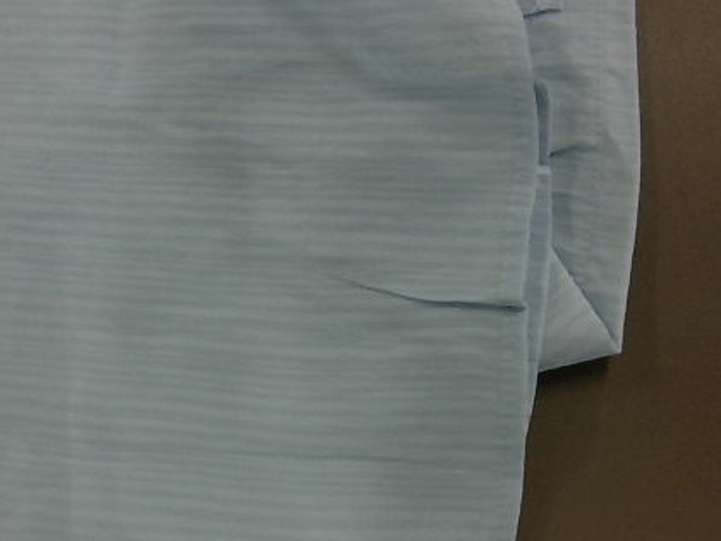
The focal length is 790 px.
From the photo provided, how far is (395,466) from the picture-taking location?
0.863 feet

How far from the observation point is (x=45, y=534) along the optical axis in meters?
0.278

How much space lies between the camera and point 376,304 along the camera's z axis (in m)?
0.268

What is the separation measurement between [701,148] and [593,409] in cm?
9.1

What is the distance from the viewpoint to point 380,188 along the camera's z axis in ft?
0.887

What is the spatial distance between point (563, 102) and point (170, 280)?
0.147 metres

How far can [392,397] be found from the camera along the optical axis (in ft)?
0.866

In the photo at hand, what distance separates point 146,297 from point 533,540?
15.4 centimetres

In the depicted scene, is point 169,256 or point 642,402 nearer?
point 642,402

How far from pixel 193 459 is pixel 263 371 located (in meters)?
0.039

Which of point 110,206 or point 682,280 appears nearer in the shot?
point 682,280

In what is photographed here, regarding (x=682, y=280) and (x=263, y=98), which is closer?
(x=682, y=280)

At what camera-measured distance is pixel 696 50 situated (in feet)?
0.843

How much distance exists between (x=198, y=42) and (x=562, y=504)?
0.200m

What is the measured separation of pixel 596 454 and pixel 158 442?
147mm

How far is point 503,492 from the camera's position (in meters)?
0.256

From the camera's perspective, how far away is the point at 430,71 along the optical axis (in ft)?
0.881

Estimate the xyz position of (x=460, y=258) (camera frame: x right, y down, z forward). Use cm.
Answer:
(3.3, -0.4, 26.2)

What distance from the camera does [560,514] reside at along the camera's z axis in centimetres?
25.5

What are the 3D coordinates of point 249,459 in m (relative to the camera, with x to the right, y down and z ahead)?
(-0.038, 0.064, 0.271)

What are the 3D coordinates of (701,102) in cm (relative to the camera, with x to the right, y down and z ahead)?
(11.0, -5.5, 25.6)
